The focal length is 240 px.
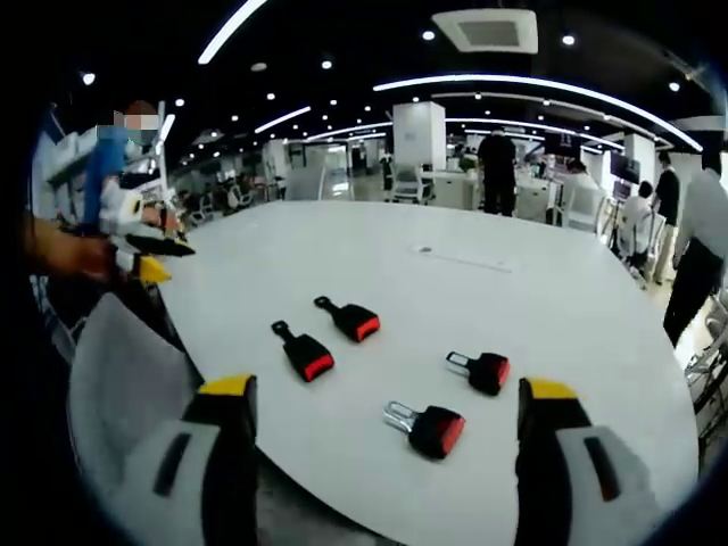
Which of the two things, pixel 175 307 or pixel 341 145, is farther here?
pixel 341 145

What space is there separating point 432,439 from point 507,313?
29.9cm

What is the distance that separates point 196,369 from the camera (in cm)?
30.1

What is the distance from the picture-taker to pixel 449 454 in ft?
0.640

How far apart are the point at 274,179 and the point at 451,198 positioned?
4337mm

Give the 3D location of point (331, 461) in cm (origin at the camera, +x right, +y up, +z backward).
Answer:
(-4.5, -19.7, -19.7)

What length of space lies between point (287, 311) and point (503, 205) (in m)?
2.817

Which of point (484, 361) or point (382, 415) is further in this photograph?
point (484, 361)

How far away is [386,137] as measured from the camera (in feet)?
17.016

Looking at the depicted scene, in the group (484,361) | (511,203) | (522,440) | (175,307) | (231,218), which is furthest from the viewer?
(511,203)

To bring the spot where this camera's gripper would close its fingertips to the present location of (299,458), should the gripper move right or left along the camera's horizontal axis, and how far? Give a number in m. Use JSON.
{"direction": "left", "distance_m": 0.085}

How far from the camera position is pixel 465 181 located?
9.721 feet

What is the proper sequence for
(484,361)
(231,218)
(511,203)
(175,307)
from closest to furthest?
(484,361) → (175,307) → (231,218) → (511,203)

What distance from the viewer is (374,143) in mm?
5349

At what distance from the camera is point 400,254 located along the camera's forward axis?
2.194ft

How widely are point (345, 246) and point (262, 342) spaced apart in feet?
1.476

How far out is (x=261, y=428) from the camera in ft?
0.743

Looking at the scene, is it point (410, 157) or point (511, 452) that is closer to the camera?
point (511, 452)

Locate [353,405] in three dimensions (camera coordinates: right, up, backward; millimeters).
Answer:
(-26, -159, -264)

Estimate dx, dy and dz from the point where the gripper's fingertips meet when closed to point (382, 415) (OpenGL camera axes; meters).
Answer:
(0.006, -0.103, -0.124)

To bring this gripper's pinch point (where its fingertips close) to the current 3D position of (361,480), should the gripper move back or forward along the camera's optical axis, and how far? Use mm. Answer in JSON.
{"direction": "forward", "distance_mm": 51}

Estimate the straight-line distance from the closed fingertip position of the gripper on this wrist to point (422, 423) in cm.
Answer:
13.2

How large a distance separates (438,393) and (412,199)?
3.142 metres

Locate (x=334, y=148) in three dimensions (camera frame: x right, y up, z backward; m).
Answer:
(-1.038, 3.371, -5.650)

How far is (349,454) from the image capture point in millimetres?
205

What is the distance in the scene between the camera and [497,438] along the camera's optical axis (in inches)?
7.85

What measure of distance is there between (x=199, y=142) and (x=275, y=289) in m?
6.593
